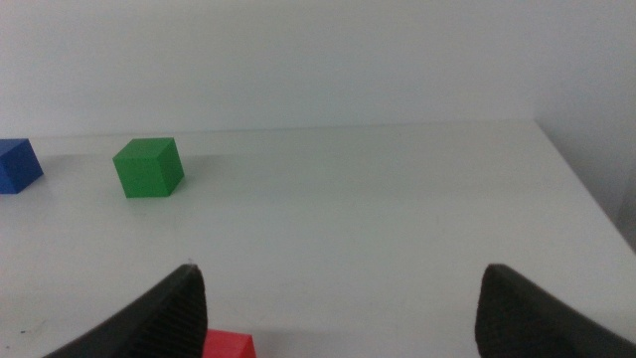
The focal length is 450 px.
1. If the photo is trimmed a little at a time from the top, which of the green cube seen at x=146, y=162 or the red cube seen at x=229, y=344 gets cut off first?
the green cube
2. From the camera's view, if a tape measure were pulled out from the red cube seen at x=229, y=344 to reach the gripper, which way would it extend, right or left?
right
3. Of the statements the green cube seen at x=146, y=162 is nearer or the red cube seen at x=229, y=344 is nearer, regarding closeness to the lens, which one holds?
the red cube is nearer
